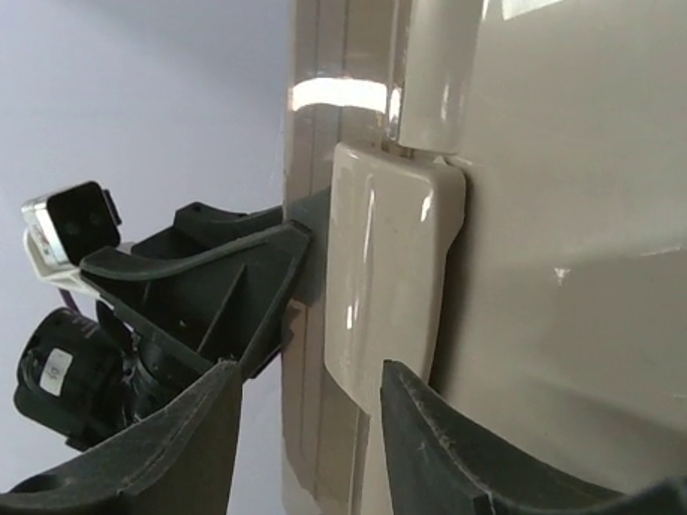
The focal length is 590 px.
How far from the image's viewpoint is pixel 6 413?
702 millimetres

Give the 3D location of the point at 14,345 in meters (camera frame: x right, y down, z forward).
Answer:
(-0.406, 0.107, 0.695)

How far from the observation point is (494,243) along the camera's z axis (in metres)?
0.161

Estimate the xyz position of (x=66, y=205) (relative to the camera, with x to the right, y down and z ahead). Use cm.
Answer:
(-15.4, -2.9, 32.2)

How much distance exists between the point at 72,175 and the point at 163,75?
158 millimetres

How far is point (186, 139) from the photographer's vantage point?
2.224 ft

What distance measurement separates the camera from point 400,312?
181 mm

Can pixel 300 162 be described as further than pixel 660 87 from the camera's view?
Yes

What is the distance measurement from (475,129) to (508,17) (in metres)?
0.028

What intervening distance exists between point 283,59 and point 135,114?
0.595 ft

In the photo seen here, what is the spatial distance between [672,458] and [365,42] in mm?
168

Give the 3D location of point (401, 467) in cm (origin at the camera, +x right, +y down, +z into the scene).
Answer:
(1.2, 4.3, 11.7)

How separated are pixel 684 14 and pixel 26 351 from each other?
36.2 centimetres

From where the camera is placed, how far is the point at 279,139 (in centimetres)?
67.8

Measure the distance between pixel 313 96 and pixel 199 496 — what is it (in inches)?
7.36

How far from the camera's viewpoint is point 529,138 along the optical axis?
149 millimetres

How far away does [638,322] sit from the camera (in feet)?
0.425

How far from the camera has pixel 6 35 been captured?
66.6 cm

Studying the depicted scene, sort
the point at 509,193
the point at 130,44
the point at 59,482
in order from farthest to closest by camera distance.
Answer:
the point at 130,44
the point at 509,193
the point at 59,482

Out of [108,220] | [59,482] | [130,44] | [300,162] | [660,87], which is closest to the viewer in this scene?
[59,482]

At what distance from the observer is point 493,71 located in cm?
15.6
